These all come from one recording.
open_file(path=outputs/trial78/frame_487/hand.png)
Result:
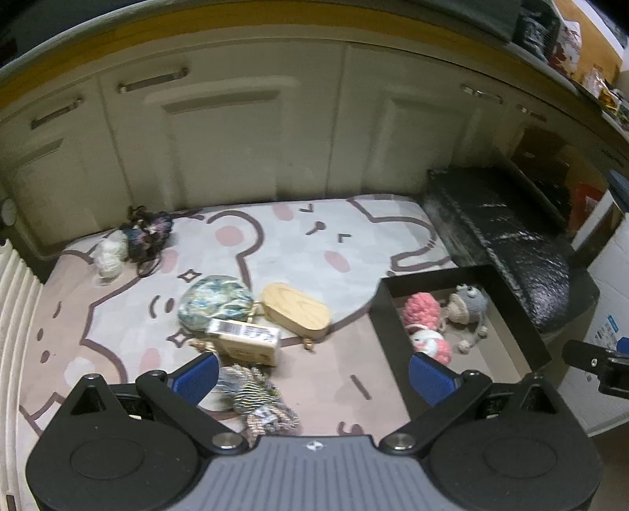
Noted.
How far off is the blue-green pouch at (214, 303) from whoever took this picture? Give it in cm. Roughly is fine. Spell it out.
Thirty-four centimetres.
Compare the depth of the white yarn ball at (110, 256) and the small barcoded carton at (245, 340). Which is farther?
The white yarn ball.
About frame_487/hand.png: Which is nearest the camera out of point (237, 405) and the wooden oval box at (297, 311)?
Point (237, 405).
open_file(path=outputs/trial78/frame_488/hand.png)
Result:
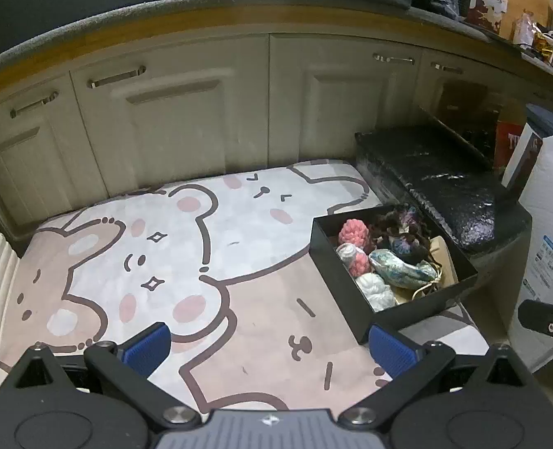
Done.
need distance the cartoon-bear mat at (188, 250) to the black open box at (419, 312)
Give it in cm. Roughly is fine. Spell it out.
Thirty-six centimetres.
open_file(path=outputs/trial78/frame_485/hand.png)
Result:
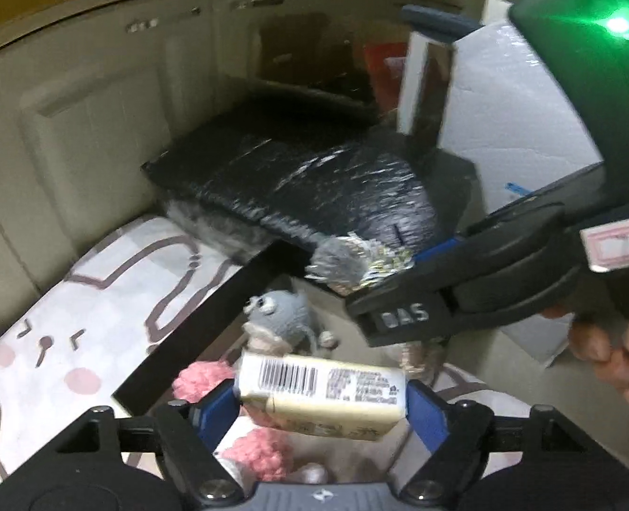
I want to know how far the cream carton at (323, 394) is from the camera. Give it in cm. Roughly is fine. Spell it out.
Thirteen centimetres.
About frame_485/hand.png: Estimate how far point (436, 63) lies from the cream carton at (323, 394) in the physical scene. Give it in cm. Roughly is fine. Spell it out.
Forty-nine centimetres.
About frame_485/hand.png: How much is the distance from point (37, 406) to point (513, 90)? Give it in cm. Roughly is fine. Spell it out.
Sixty centimetres.
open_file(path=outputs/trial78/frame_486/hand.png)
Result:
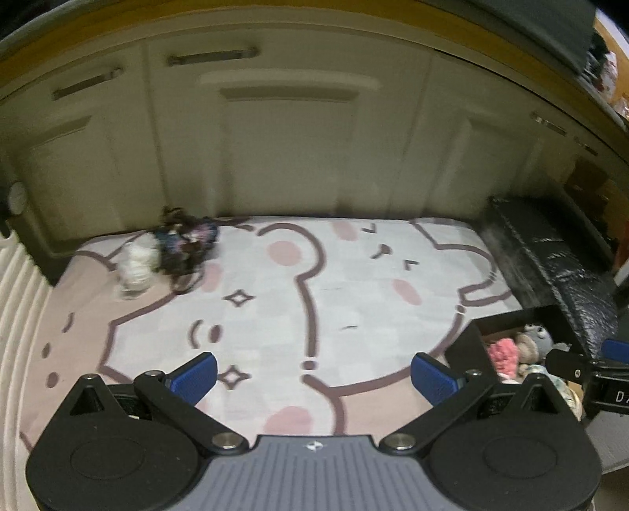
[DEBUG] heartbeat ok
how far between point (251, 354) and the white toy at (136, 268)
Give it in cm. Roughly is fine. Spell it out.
Eighteen centimetres.
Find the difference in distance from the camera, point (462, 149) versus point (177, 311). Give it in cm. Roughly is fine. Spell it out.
Six centimetres.
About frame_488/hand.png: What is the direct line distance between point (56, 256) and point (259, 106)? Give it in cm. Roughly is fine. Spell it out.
Forty-eight centimetres.
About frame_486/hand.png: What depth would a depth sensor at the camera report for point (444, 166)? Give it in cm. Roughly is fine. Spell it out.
Forty-one centimetres.
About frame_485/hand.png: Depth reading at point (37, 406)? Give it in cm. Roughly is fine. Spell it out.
Twenty-four centimetres.
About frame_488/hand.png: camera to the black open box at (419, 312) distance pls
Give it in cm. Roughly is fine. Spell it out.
Thirty-six centimetres.
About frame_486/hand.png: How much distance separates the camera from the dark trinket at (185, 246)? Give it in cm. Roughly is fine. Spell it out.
Thirty-four centimetres.
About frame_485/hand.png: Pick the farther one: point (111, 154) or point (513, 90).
Point (111, 154).
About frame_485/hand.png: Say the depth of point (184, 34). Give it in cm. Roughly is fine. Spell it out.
Thirty-eight centimetres.
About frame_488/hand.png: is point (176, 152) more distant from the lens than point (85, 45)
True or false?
True.
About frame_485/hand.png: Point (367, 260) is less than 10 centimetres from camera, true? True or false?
False.
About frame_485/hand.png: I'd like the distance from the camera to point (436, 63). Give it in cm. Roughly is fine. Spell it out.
Forty-four centimetres.
